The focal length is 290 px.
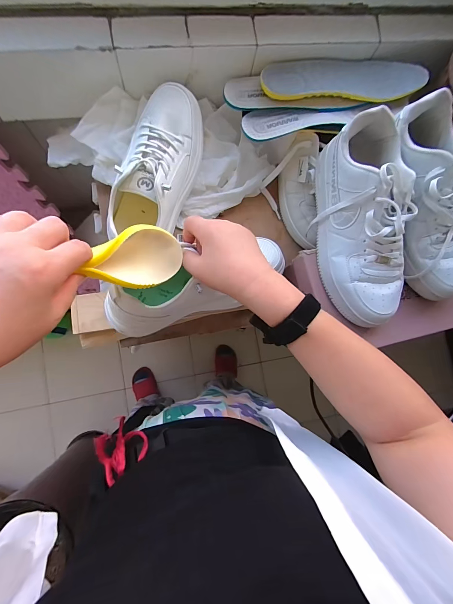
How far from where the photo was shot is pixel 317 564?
16.6 centimetres

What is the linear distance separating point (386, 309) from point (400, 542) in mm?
274

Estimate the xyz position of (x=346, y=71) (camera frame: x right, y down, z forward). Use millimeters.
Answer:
(196, -375, 471)

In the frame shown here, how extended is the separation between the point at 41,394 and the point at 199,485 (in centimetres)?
117.1

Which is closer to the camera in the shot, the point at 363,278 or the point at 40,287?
the point at 40,287

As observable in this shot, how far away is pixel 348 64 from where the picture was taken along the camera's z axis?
484 millimetres

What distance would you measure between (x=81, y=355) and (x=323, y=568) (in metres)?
1.224

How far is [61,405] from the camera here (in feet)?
3.861

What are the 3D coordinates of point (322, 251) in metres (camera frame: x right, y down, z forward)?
(0.142, -0.075, 0.427)

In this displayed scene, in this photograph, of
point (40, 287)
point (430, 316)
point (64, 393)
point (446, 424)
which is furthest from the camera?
point (64, 393)

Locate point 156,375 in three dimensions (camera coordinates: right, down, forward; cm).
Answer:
(-30.2, 32.0, 125.3)

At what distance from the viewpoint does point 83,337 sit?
1.477 feet

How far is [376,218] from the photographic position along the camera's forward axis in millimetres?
367

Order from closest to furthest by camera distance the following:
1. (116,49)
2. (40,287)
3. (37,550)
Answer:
1. (40,287)
2. (37,550)
3. (116,49)

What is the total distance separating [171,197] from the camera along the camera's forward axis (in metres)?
0.416

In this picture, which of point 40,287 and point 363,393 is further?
point 363,393

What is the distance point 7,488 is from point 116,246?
1.323 meters

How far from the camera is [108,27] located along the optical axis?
0.388 m

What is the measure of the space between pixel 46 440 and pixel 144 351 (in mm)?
502

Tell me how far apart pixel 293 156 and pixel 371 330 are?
31.4 cm

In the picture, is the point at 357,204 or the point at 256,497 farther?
the point at 357,204

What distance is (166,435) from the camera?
345mm

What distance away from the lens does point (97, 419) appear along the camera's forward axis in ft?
3.914
